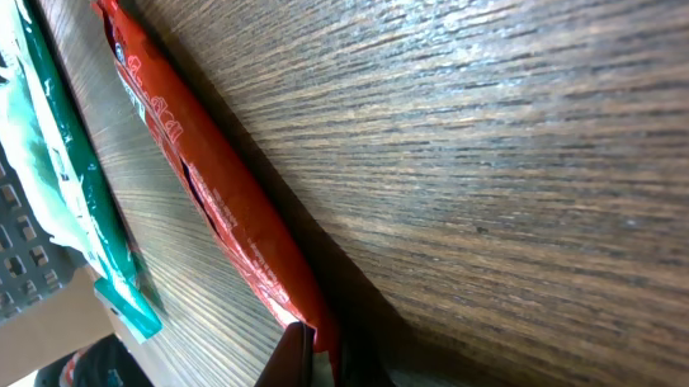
Checking: how far is the point at x=362, y=286 from the point at x=99, y=161? Give it in cm. A rough figure will do. Leave out the unit.
Answer: 22
How far from the camera would you say the point at x=367, y=84 is? Give it in cm. A rough figure will do. Leave out the unit.
Answer: 6
As seen in the photo, which lies farther from the camera: the point at x=362, y=286 or the point at x=99, y=161?
Answer: point at x=99, y=161
What's the camera's distance to the point at x=330, y=277? Give it in cm. A rough figure will do. Leave out the unit.
Answer: 9
